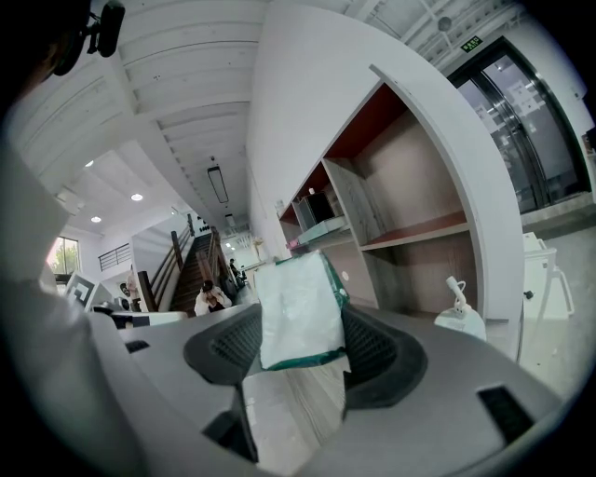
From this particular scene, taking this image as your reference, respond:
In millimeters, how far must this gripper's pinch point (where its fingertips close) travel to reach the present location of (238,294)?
4340

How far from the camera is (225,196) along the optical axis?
8.643 ft

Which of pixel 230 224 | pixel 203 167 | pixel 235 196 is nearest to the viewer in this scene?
pixel 203 167

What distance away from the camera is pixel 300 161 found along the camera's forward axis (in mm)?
719

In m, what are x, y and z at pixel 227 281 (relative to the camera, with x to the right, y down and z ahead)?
(-1.994, 1.232, 3.509)

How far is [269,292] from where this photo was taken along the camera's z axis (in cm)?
10.0

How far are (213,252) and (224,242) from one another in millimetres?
890

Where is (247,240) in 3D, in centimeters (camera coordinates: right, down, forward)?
(-170.4, 12.9, 433.1)

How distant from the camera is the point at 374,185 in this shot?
38.5cm

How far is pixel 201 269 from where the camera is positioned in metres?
2.25

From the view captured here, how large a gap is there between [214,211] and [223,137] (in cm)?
265.3

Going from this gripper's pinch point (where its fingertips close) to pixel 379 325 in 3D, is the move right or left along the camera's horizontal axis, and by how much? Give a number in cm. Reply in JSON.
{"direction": "right", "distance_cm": 4.7}

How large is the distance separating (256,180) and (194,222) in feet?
18.57

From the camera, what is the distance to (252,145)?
1.56 metres

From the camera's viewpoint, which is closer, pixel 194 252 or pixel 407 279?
pixel 407 279

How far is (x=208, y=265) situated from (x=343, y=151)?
2.80 meters

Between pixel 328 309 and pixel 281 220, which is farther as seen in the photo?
pixel 281 220

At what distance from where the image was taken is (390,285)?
0.37 m

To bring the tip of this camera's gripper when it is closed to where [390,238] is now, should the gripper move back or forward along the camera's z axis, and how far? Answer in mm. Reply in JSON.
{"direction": "forward", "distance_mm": 182}

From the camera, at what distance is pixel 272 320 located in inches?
3.62

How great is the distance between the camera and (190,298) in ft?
8.82

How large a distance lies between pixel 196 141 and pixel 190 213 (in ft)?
18.10

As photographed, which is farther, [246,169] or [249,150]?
[246,169]

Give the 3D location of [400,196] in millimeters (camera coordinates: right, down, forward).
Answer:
(267, -109, 322)

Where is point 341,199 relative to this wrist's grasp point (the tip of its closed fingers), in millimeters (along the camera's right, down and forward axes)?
(114, -150, 250)

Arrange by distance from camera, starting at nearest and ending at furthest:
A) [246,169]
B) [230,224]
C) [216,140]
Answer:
1. [216,140]
2. [246,169]
3. [230,224]

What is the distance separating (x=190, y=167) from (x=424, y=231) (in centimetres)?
293.0
